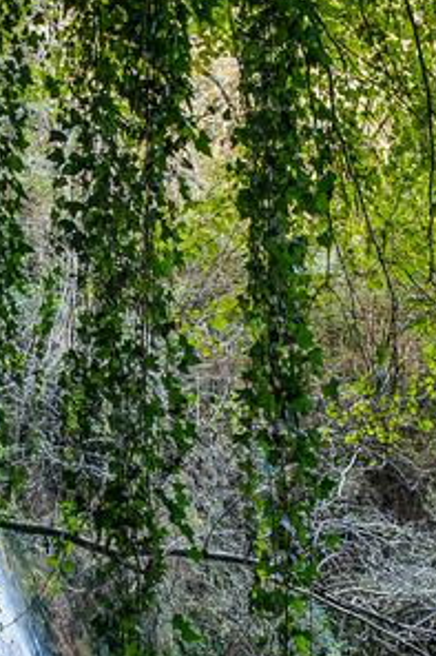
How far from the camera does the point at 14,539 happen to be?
10600 millimetres

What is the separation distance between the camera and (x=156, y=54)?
287cm

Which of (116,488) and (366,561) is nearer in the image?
(116,488)

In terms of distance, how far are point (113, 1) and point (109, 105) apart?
1.18ft

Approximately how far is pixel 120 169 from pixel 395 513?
453 inches

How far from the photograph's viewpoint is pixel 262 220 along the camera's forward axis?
8.63ft

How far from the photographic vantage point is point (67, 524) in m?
3.57

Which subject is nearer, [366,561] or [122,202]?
[122,202]

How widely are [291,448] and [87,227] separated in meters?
0.86

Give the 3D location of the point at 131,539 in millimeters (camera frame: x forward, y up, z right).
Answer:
(2767, -495, -202)

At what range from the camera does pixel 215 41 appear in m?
5.20

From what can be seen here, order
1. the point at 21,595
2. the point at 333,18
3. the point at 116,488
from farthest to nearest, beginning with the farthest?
the point at 21,595 → the point at 333,18 → the point at 116,488

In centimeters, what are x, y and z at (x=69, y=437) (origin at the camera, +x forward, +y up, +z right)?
(363, -33, -45)

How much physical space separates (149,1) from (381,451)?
11.0m

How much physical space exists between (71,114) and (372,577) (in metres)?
8.56

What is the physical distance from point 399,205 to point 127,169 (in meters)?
2.79

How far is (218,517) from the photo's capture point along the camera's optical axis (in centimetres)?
1029

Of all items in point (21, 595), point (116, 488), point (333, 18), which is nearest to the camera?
point (116, 488)

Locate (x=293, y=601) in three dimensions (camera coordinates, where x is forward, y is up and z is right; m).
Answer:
(2.47, -0.57, 0.16)

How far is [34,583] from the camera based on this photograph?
33.7 ft

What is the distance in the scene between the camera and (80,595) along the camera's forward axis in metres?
10.5

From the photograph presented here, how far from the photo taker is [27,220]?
41.8 ft

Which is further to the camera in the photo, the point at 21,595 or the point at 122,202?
the point at 21,595
